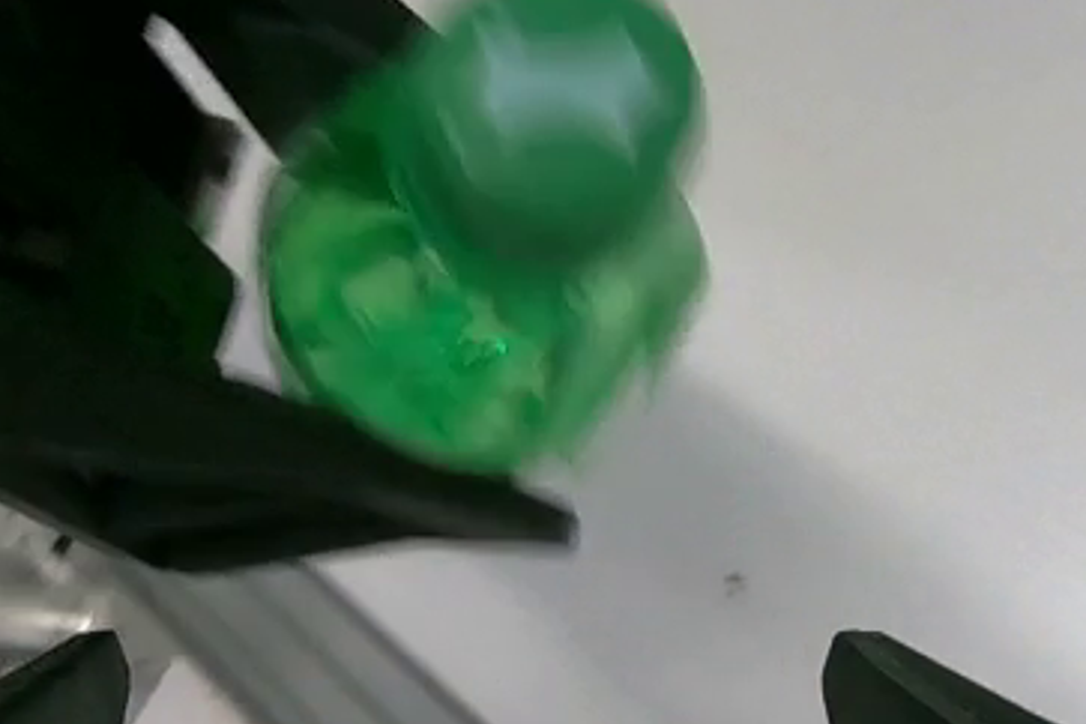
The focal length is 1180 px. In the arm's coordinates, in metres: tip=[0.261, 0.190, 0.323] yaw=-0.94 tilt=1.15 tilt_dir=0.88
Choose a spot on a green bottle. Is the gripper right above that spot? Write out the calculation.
Green bottle: pixel (537, 216)
Going straight down, the gripper lands at: (913, 721)
Gap right in the image ≈ 0.024 m, after correcting for the viewing angle (in raw pixels, the point is left of the landing spot)
Gap up in the image ≈ 0.042 m
Image right, in the arm's axes = (cos(yaw), sin(yaw)) = (cos(-0.94), sin(-0.94)) = (0.590, -0.808)
Image up, in the arm's axes = (-sin(yaw), cos(yaw)) = (0.808, 0.590)
Move = gap right × image right + gap up × image up = 0.024 × (0.590, -0.808) + 0.042 × (0.808, 0.590) = (0.048, 0.005) m
New position = tip + move = (0.261, 0.190) + (0.048, 0.005) = (0.309, 0.195) m
Length of the move = √(0.048² + 0.005²) = 0.048 m
Lined up (within 0.02 m)? 0.048 ≥ 0.02, so no
